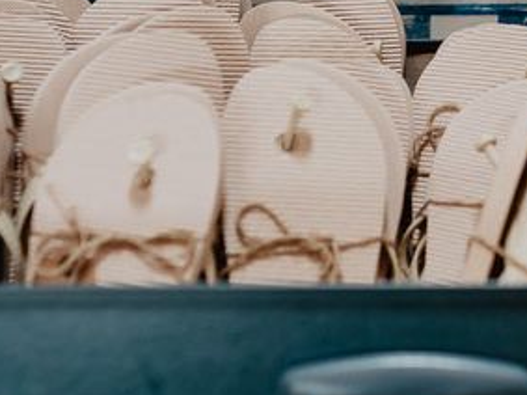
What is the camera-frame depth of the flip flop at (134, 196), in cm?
77.4
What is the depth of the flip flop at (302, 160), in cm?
81.6
